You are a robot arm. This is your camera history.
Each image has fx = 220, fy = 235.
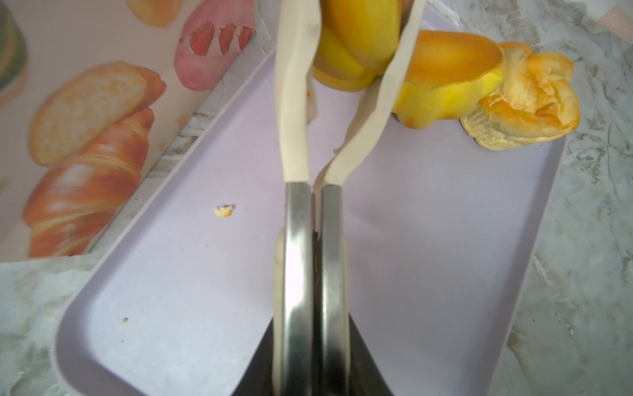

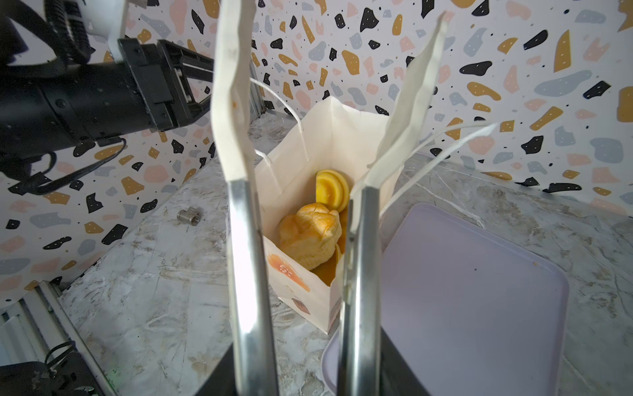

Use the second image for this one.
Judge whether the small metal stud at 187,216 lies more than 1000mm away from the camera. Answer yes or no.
no

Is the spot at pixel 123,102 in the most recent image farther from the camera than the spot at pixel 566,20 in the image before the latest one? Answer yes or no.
no

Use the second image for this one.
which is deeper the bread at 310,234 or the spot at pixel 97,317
the spot at pixel 97,317

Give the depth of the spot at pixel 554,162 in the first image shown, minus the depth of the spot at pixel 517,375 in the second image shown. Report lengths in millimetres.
-102mm

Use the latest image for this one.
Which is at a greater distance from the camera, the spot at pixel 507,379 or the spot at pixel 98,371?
the spot at pixel 98,371

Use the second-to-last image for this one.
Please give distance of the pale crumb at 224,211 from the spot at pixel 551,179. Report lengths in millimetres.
292mm

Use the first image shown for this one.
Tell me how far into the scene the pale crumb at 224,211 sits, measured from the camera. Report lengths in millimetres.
162mm

